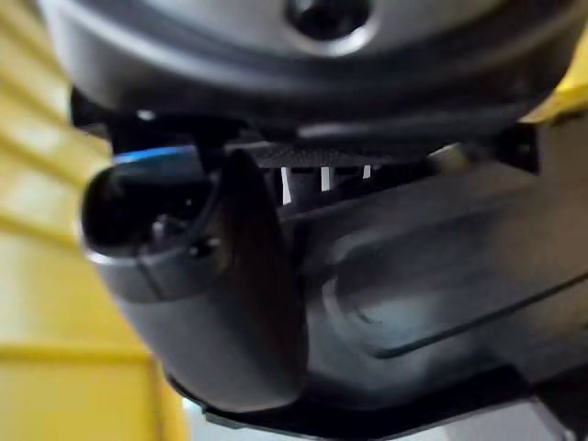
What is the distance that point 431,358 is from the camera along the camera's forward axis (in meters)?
0.10

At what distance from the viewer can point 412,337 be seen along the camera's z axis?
98 mm

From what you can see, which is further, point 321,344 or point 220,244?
point 321,344

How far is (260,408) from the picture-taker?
0.08 meters

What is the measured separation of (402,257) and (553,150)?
0.279 ft

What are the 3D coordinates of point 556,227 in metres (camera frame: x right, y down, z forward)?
(0.105, 0.000, 0.113)

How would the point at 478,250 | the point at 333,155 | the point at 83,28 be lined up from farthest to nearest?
the point at 478,250 → the point at 333,155 → the point at 83,28

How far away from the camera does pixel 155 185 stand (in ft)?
0.18

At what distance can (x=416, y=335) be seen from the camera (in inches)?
3.87

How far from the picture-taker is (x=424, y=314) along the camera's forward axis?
0.10 m

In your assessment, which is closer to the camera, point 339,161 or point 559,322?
point 339,161

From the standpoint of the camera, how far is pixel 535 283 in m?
0.10

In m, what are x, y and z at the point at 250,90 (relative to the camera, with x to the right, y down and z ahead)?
(-0.009, -0.023, 0.048)

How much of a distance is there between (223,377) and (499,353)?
95 mm

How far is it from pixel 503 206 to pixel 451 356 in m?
0.06

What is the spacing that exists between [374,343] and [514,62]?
0.283 ft

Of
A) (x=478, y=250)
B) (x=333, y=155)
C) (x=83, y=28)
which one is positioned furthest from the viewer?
(x=478, y=250)

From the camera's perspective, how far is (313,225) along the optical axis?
4.29 inches

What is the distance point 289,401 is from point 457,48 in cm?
9.1

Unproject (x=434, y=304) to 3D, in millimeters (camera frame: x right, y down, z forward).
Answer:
(47, 27, 98)

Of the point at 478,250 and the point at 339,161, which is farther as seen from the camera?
the point at 478,250

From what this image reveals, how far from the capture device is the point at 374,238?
0.327 feet

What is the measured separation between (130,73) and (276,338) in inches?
2.44
